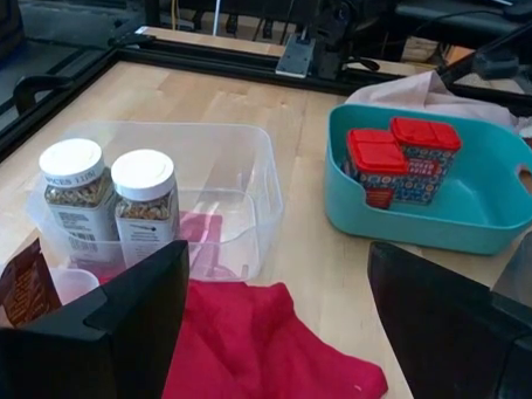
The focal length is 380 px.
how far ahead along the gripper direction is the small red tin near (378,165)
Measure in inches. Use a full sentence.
Measured along the approach axis, the fingertips are short of the small red tin near (378,165) by 9.2 in.
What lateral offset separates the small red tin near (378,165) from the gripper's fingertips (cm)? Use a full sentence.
Compared with the fingertips, the small red tin near (378,165) sits off to the side by 12.0 cm to the right.
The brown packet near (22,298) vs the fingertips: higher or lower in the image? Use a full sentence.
In the image, the brown packet near (22,298) appears lower than the fingertips.
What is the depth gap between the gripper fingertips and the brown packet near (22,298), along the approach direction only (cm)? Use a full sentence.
The approach depth from the fingertips to the brown packet near (22,298) is about 7.8 cm.
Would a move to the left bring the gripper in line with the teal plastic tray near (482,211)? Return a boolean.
False
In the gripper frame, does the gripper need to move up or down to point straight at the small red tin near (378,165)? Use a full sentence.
To aim directly at the small red tin near (378,165), the end effector must shift, in its own frame, down.
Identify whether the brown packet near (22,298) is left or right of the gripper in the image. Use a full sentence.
Horizontally, the brown packet near (22,298) is offset from the gripper to the left.
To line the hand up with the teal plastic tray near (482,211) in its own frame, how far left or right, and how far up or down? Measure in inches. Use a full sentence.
To line the gripper up with the teal plastic tray near (482,211) in its own frame, it should move 10.6 in to the right and 4.3 in down.
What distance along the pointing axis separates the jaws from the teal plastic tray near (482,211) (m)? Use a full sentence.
The forward distance from the fingertips along the gripper's axis to the teal plastic tray near (482,211) is 0.294 m.
